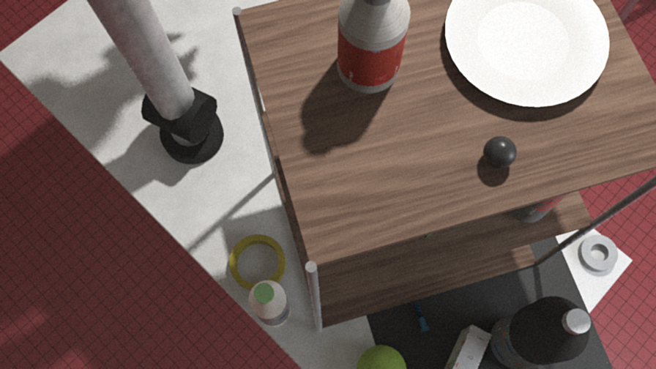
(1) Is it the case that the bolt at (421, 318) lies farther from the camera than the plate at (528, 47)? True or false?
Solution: true
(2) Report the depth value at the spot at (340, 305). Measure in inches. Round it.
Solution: 42 inches
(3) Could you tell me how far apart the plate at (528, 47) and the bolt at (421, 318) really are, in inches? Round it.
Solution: 22 inches
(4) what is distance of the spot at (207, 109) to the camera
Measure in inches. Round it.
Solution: 42 inches
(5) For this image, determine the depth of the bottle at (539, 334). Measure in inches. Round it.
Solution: 32 inches
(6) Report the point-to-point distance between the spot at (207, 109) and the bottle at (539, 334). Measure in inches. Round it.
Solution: 25 inches
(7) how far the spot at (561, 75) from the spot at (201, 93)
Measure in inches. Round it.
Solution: 25 inches
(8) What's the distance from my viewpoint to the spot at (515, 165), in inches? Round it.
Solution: 25 inches
